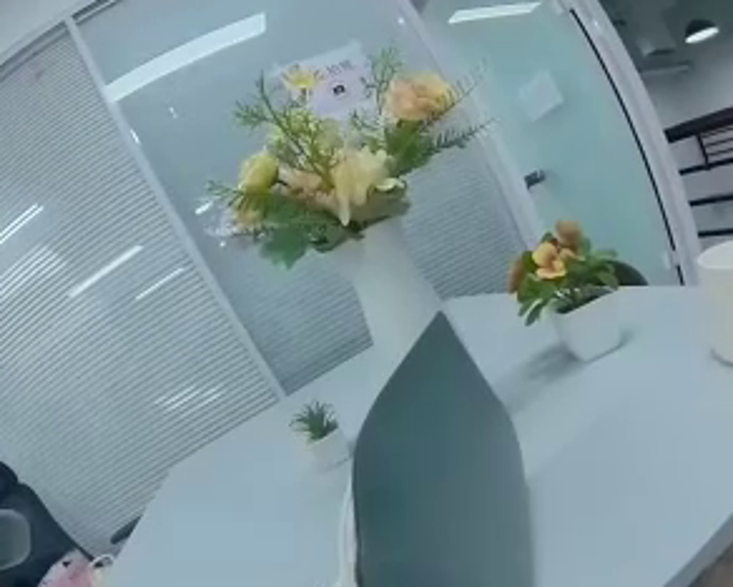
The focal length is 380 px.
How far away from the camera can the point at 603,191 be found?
1955mm

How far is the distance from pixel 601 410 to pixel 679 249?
201.9 cm

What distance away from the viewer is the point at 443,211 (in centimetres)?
141.1

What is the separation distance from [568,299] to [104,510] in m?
1.518

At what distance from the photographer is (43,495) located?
989mm

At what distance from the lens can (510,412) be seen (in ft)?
1.237

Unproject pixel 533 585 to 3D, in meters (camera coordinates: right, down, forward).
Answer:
(0.102, 0.166, 0.167)

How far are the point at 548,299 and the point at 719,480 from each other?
0.253 metres

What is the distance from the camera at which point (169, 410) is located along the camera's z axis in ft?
3.707

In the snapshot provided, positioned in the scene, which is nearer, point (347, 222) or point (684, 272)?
point (347, 222)

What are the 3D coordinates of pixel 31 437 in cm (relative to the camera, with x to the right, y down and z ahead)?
(-119.4, 42.3, 100.9)

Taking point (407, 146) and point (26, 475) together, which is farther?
point (26, 475)

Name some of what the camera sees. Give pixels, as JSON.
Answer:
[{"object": "notebook cover", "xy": [438, 475]}]

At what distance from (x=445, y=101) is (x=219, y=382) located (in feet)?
3.662

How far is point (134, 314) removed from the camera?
3.723 feet

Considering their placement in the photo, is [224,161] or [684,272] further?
[684,272]

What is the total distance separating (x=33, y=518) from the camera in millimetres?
868

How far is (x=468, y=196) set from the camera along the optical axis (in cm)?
143.6
